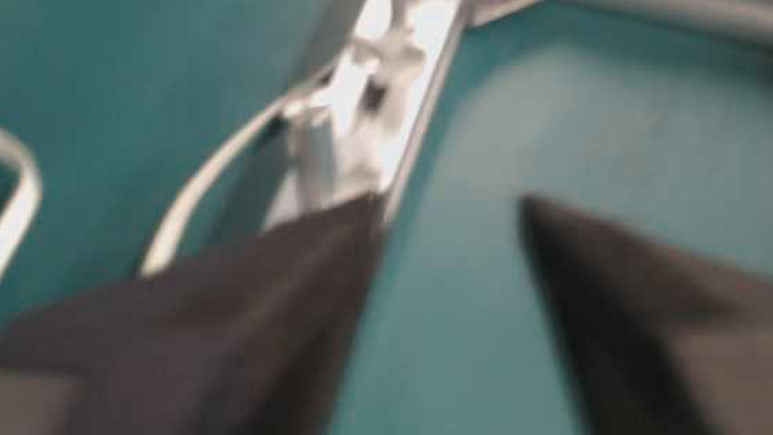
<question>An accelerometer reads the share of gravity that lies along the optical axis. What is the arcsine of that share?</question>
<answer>59 degrees</answer>
